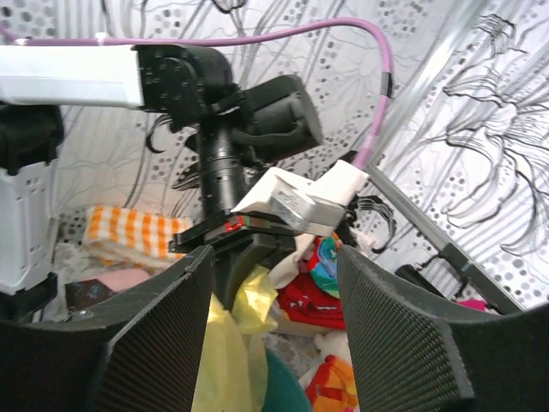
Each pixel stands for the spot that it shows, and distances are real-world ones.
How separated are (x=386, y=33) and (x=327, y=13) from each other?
16.7 centimetres

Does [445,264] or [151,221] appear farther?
[151,221]

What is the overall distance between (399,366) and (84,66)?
345mm

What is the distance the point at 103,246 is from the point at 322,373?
562 mm

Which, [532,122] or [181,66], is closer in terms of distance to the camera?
[181,66]

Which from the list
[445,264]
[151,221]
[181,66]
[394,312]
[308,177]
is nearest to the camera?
[394,312]

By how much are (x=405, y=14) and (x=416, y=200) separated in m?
0.444

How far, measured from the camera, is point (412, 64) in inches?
33.84

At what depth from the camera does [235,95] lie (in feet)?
1.018

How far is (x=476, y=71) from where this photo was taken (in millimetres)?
777

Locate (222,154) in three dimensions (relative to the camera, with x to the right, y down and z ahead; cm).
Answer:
(-4.9, -5.2, 31.0)

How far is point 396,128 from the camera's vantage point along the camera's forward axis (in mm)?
940

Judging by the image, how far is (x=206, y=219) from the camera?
0.303 metres

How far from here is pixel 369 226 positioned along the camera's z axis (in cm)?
97.5

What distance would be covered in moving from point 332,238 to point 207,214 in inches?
24.26

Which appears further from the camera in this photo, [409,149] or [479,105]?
[409,149]

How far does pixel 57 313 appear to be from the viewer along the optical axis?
616 millimetres

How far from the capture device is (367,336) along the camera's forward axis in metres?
0.101

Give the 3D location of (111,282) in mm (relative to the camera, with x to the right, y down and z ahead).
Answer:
(-352, 155, 712)

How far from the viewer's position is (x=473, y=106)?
0.768 metres

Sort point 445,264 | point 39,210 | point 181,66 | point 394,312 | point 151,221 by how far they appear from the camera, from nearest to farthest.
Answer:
point 394,312 → point 181,66 → point 39,210 → point 445,264 → point 151,221

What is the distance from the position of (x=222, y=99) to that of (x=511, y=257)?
0.657 m

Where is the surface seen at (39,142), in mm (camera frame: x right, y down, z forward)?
(-256, -73, 357)
